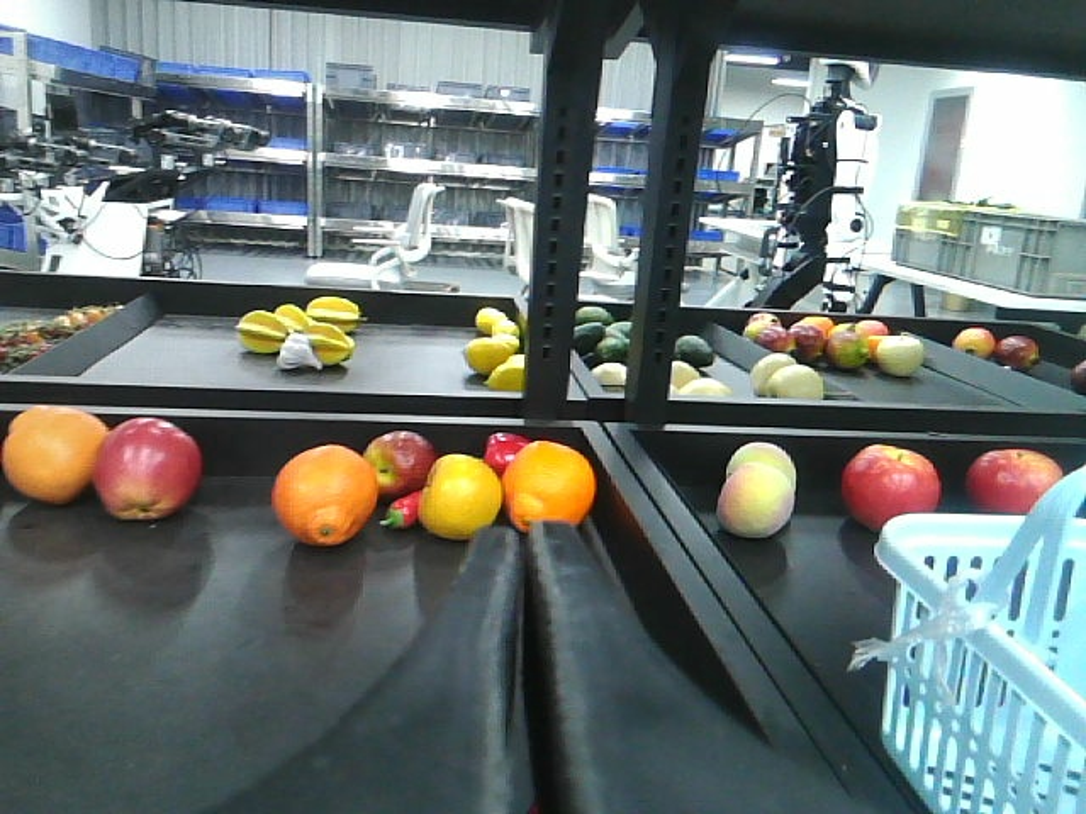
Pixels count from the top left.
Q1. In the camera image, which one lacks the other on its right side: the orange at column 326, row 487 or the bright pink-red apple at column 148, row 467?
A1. the orange

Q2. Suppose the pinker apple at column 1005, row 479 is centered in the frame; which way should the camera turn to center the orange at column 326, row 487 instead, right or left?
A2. left

